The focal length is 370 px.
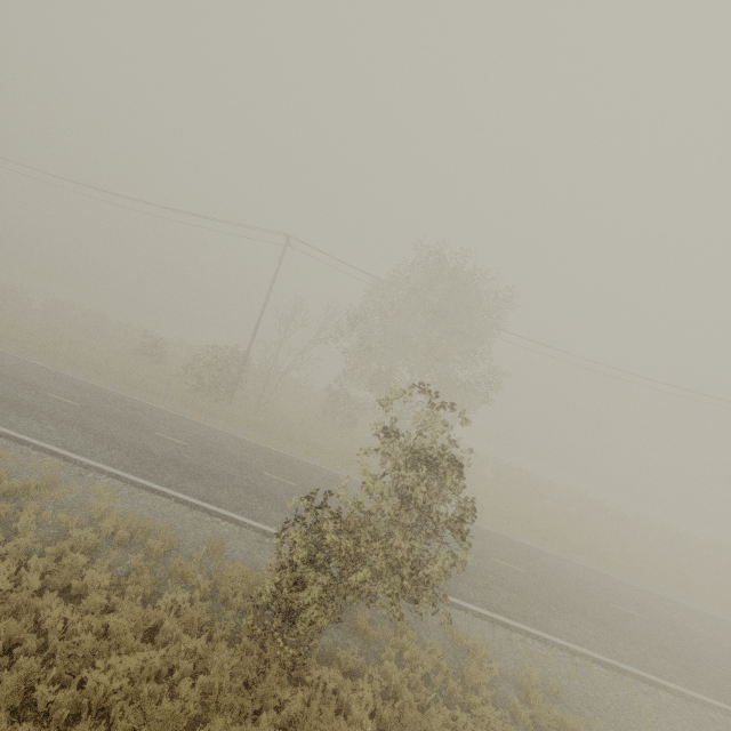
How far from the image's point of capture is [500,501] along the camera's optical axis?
78.1ft

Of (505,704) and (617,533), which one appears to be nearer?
(505,704)

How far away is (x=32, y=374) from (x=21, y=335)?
7449 millimetres

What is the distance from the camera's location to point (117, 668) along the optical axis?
5988mm

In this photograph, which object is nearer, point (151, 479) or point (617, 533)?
point (151, 479)

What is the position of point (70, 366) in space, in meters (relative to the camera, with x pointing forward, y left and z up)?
(21.28, 17.19, -0.03)

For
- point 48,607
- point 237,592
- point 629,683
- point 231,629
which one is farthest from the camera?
point 629,683

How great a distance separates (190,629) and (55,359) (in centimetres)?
2120

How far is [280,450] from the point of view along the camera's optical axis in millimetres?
19500

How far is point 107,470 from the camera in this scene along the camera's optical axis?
1187cm

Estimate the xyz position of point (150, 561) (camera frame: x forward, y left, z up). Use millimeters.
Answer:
(8922, 5256, -4782)

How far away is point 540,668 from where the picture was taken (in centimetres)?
997

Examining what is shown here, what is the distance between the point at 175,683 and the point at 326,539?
367 centimetres

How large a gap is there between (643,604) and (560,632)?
721 cm

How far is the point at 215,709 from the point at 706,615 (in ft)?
73.1

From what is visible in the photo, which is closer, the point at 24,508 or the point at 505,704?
the point at 505,704

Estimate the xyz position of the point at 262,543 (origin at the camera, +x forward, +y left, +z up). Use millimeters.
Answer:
(11133, 3148, -5410)

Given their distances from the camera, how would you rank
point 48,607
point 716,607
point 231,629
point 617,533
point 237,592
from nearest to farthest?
point 48,607, point 231,629, point 237,592, point 716,607, point 617,533
